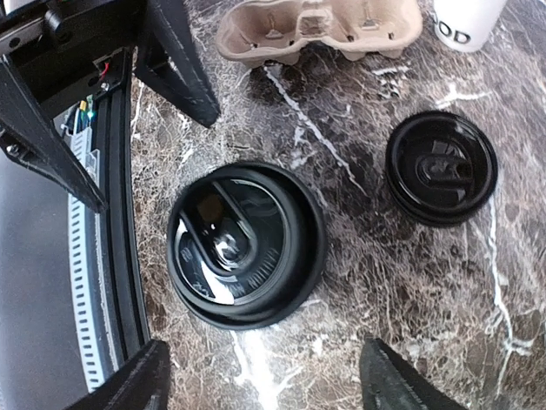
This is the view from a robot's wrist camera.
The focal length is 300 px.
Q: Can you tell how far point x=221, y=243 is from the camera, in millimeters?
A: 136 millimeters.
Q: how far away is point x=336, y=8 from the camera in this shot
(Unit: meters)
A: 0.275 meters.
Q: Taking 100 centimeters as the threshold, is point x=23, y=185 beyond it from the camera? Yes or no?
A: No.
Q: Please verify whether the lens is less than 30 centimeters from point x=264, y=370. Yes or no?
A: Yes.
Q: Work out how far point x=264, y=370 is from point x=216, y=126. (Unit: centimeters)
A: 24.9 centimeters.
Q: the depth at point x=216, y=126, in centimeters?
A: 31.2 centimeters.
